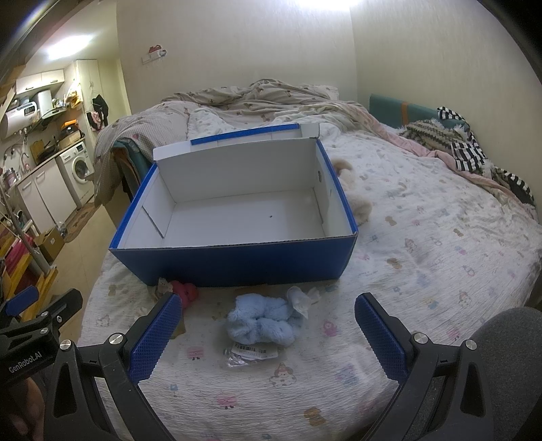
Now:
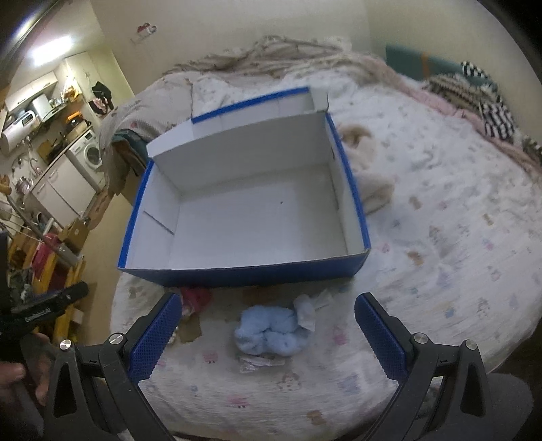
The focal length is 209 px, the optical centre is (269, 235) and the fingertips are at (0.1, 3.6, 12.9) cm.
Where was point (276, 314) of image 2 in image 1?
[270, 301]
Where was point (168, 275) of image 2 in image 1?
[165, 258]
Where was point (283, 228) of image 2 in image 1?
[272, 237]
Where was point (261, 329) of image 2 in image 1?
[256, 314]
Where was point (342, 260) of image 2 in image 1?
[335, 241]
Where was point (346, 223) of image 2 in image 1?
[331, 229]
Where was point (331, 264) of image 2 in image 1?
[323, 251]
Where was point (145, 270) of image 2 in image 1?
[142, 251]
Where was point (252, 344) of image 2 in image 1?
[247, 329]
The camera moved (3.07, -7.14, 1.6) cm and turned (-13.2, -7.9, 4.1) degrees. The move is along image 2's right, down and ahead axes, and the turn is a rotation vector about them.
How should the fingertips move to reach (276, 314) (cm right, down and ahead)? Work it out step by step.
In image 1: (270, 301)
Lens distortion: small
With the camera's turn undone = (270, 301) rotated by (13.2, 7.9, -4.1) degrees = (301, 250)
Disparity in y = 250 − 314 = -64 px
Pixels from centre = 250 − 235 = 15 px
Depth = (focal length × move down − pixels from centre × move ahead) / disparity = (209 × (-7.14) − 15 × 1.6) / (-64) = (-1492.26 − 24) / (-64) = -1516.26 / (-64) = 23.7 cm
Right of the camera ≈ 0.8 cm
Down from the camera ≈ 9.4 cm
From the fingertips = (right, down, depth) − fingertips = (0.8, 9.4, 23.7) − (0.1, 3.6, 12.9) = (0.7, 5.8, 10.8) cm
Would closing now pinch that exact spot? no
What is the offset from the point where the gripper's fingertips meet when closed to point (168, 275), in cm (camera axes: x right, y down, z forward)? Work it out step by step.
In image 1: (165, 258)
Lens distortion: significant, but it mostly cancels in the depth
With the camera's turn undone = (165, 258) rotated by (13.2, 7.9, -4.1) degrees = (199, 216)
Disparity in y = 216 − 275 = -59 px
Pixels from centre = 216 − 235 = -19 px
Depth = (focal length × move down − pixels from centre × move ahead) / disparity = (209 × (-7.14) − (-19) × 1.6) / (-59) = (-1492.26 − (-30.4)) / (-59) = -1461.86 / (-59) = 24.8 cm
Right of the camera ≈ -13.4 cm
Down from the camera ≈ 5.2 cm
From the fingertips = (right, down, depth) − fingertips = (-13.4, 5.2, 24.8) − (0.1, 3.6, 12.9) = (-13.5, 1.6, 11.9) cm
Would closing now pinch that exact spot? no
